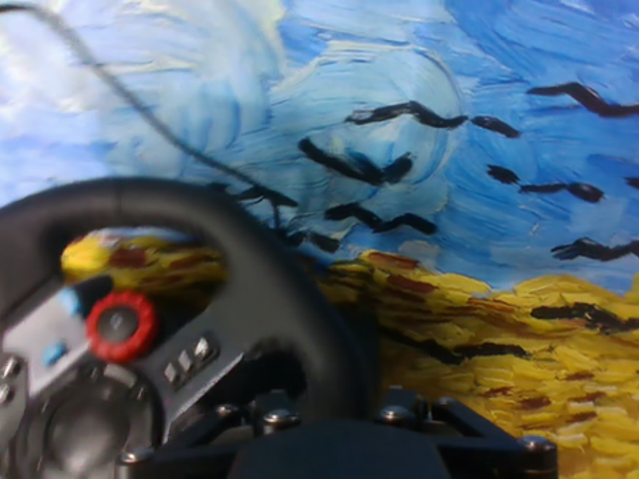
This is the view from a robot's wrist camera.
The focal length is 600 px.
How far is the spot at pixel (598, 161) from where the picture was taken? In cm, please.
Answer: 33.7 centimeters
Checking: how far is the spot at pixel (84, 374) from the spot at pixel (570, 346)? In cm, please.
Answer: 30.2 centimeters
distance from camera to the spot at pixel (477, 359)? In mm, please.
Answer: 424 millimeters
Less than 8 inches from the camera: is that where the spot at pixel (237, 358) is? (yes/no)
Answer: No
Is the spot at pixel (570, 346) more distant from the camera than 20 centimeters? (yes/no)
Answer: Yes
